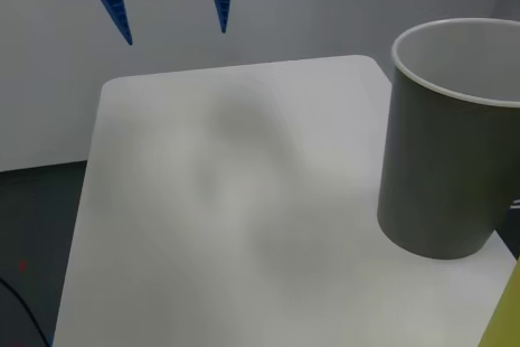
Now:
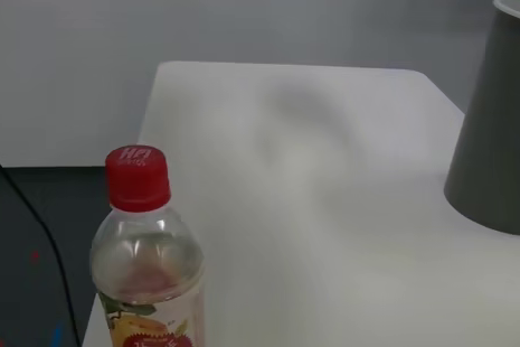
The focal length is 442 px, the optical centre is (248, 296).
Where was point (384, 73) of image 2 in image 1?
[330, 63]
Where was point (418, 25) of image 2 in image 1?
out of view
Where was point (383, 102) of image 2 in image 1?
[325, 104]
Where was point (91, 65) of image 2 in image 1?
[46, 62]
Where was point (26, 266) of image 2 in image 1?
[15, 278]
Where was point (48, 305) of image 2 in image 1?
[40, 315]
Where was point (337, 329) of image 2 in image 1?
out of view
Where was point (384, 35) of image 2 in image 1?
out of view
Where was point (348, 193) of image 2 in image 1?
[282, 228]
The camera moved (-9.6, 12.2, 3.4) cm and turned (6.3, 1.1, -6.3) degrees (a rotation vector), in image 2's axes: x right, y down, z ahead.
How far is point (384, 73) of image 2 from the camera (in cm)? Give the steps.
Match in image 1: (330, 63)
Lens distortion: small
Corrected for the turn = (330, 63) rotated by (-6.3, -1.1, 6.3) degrees = (339, 132)
Parallax in y = 132 - 73 = 59 px
Pixels from centre = 132 - 296 = -164 px
Depth = (focal length × move down - pixels from centre × move ahead) / parallax = (442 × 12.2 - (-164) × 3.4) / 59 = (5392.4 - (-557.6)) / 59 = 5950 / 59 = 100.8 cm
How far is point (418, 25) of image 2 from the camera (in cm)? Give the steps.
Match in image 1: out of view, so can't triangulate
Depth by eye ≈ 172.0 cm
